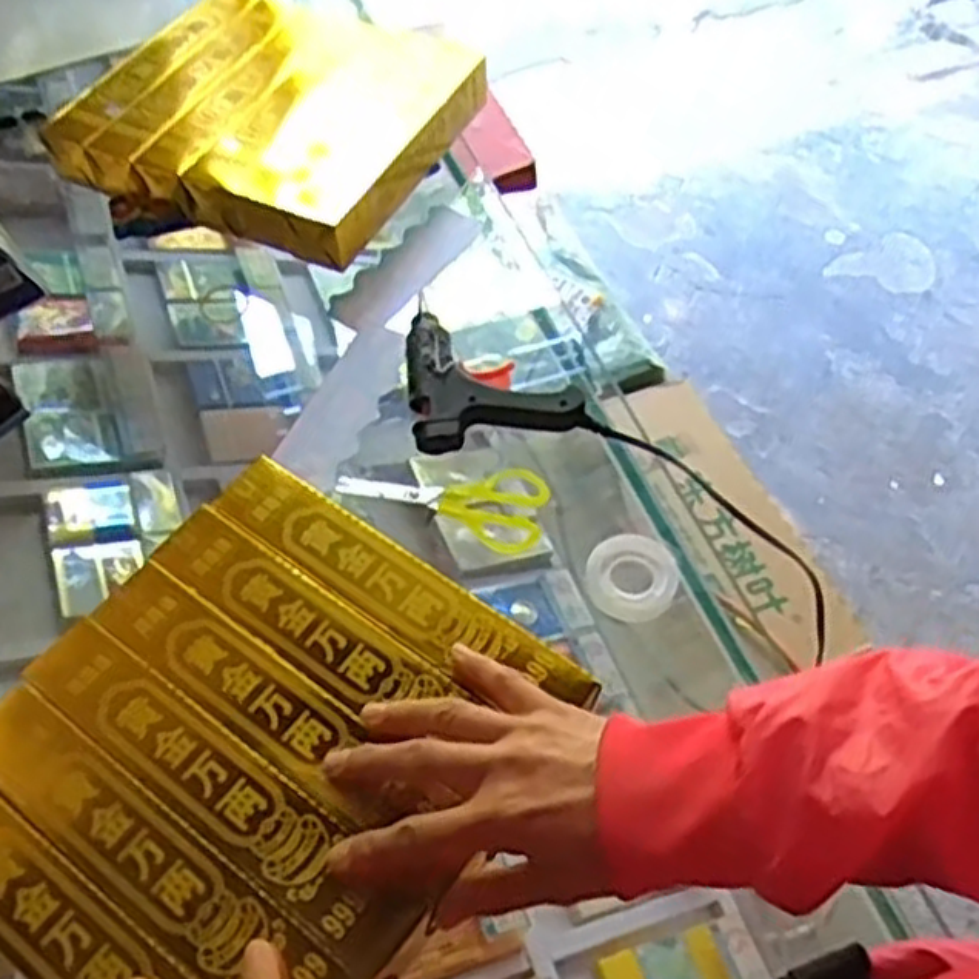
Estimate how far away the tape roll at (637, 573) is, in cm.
58.2
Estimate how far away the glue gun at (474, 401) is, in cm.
65.6
